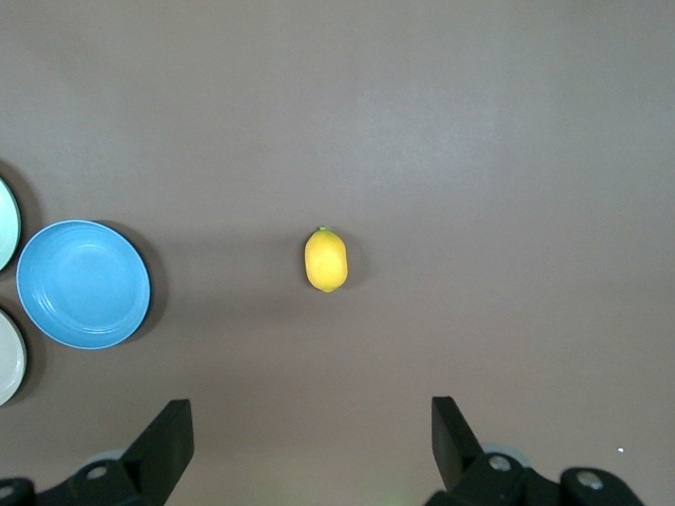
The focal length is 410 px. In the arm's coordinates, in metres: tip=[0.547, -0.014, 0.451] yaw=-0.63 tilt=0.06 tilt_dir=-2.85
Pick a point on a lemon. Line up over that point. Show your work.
Lemon: at (324, 248)
Going straight down, the gripper lands at: (339, 251)
Gap right in the image ≈ -0.021 m
Gap up in the image ≈ 0.005 m
Image right, in the arm's axes = (cos(yaw), sin(yaw)) = (cos(-0.63), sin(-0.63)) = (0.808, -0.589)
Image up, in the arm's axes = (-sin(yaw), cos(yaw)) = (0.589, 0.808)
Move = gap right × image right + gap up × image up = -0.021 × (0.808, -0.589) + 0.005 × (0.589, 0.808) = (-0.014, 0.016) m
New position = tip + move = (0.547, -0.014) + (-0.014, 0.016) = (0.533, 0.002) m
Distance to move = √((-0.014)² + 0.016²) = 0.021 m
Already lined up (within 0.02 m)? 0.021 ≥ 0.02, so no
